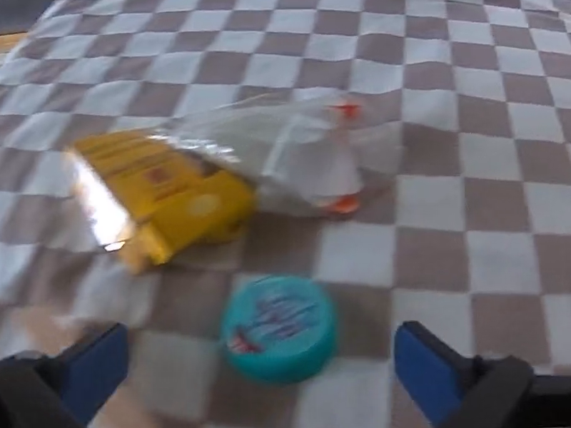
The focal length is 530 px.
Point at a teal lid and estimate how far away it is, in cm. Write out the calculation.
Location: (280, 323)
Endpoints: (222, 329), (335, 329)
Apparent size = 335 − 222 = 113 px
Actual size ≈ 4.8 cm
Depth = focal length × actual size / apparent size = 530 × 4.8 / 113 = 22.5 cm
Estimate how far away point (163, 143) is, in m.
0.288
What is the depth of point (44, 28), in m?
0.468
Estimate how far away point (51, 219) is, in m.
0.291
